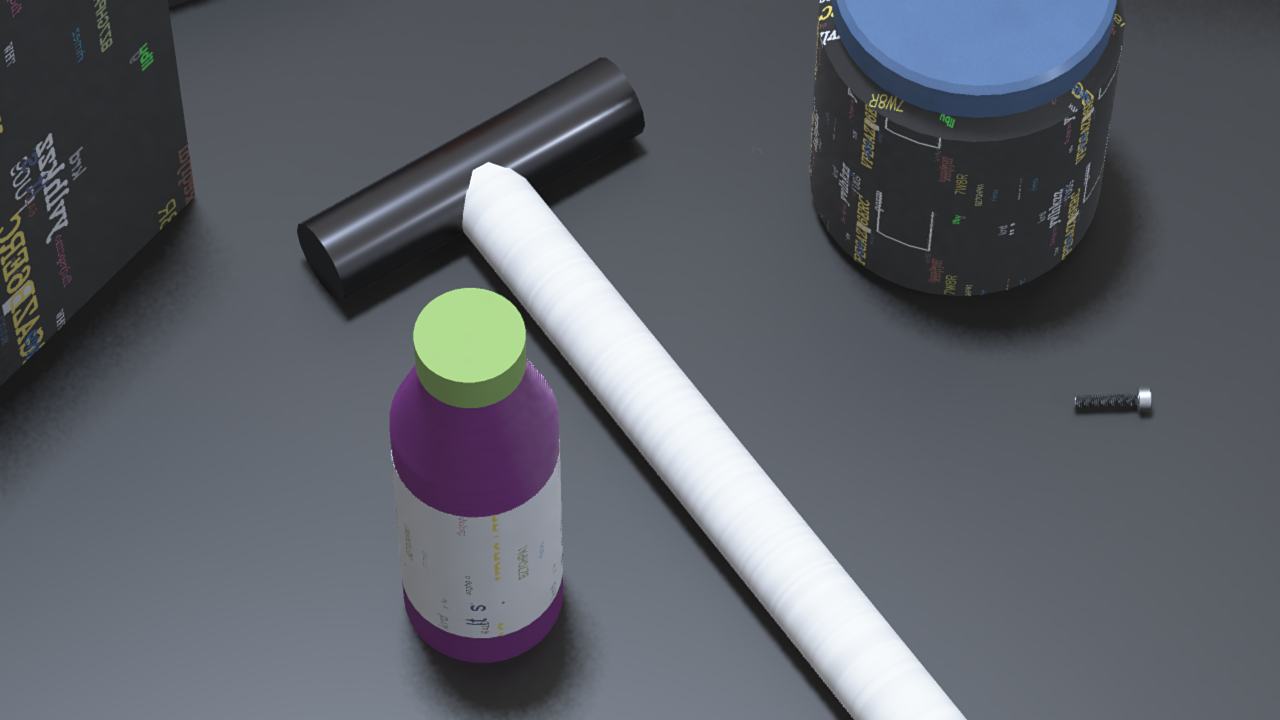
Work out how far the bottle at pixel (477, 482) is from the bolt at pixel (1118, 400). A rough figure will do.
About 0.2 m, straight-line.

Tell me the distance from the camera to pixel (729, 523). A rough figure will do.
That's 1.3 m.

Tell me the distance from the viewpoint to the bolt at pixel (1118, 400). A rough figure will do.
It's 1.4 m away.

The bottle at pixel (477, 482) — depth? A rough figure will do.
That's 1.3 m.

Can you tell how far the hammer at pixel (621, 362) is from the camera? A rough figure will do.
Estimated at 1.4 m.

Not the pixel distance, the real one: how far is pixel (76, 645) from the hammer at pixel (621, 362)? A rough figure will do.
Best guess: 0.2 m.

How far is pixel (76, 645) from where the picture was taken? A rough figure will do.
1.3 m or so.

Distance, pixel (5, 615) to pixel (729, 523)? A rough figure will do.
They're about 0.2 m apart.

